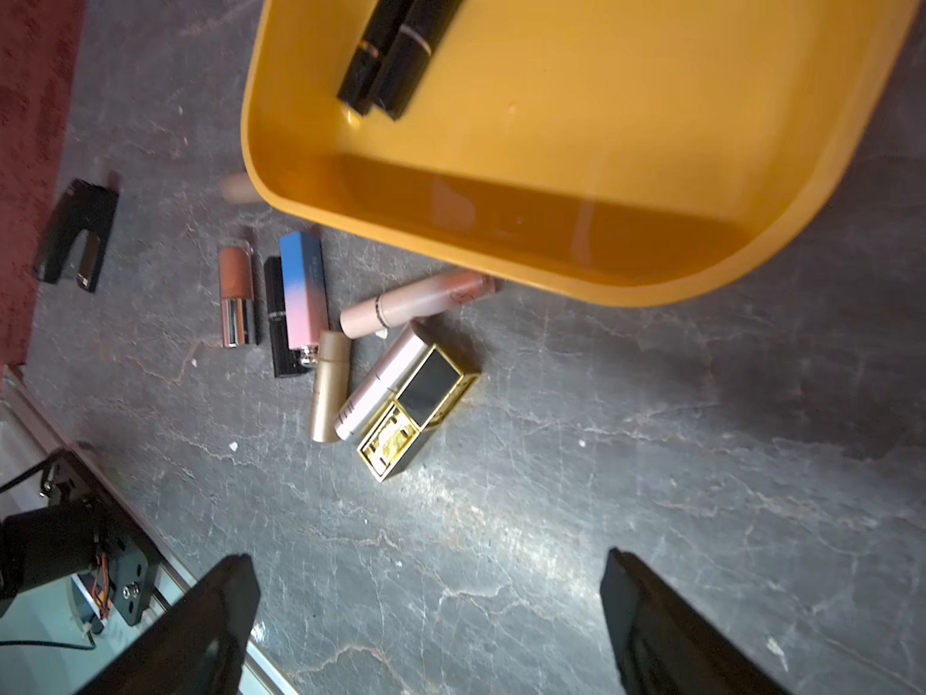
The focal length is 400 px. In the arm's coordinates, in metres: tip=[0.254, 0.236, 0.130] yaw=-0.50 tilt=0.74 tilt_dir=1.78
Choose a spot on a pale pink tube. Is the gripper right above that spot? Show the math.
Pale pink tube: at (449, 290)
Where the gripper would land: (549, 478)
Gap right in the picture ≈ -0.044 m
Gap up in the picture ≈ 0.089 m
Picture right, in the arm's axes = (cos(yaw), sin(yaw)) = (cos(-0.50), sin(-0.50)) = (0.878, -0.479)
Picture up, in the arm's axes = (-sin(yaw), cos(yaw)) = (0.479, 0.878)
Move = gap right × picture right + gap up × picture up = -0.044 × (0.878, -0.479) + 0.089 × (0.479, 0.878) = (0.004, 0.099) m
New position = tip + move = (0.254, 0.236) + (0.004, 0.099) = (0.258, 0.335) m
Distance to move = √(0.004² + 0.099²) = 0.099 m
Lined up (within 0.02 m)? 0.099 ≥ 0.02, so no
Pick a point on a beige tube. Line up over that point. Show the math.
Beige tube: at (330, 389)
Where the gripper would land: (549, 478)
Gap right in the picture ≈ -0.125 m
Gap up in the picture ≈ 0.040 m
Picture right, in the arm's axes = (cos(yaw), sin(yaw)) = (cos(-0.50), sin(-0.50)) = (0.878, -0.479)
Picture up, in the arm's axes = (-sin(yaw), cos(yaw)) = (0.479, 0.878)
Move = gap right × picture right + gap up × picture up = -0.125 × (0.878, -0.479) + 0.040 × (0.479, 0.878) = (-0.091, 0.095) m
New position = tip + move = (0.254, 0.236) + (-0.091, 0.095) = (0.163, 0.331) m
Distance to move = √((-0.091)² + 0.095²) = 0.132 m
Lined up already (within 0.02 m)? 0.132 ≥ 0.02, so no
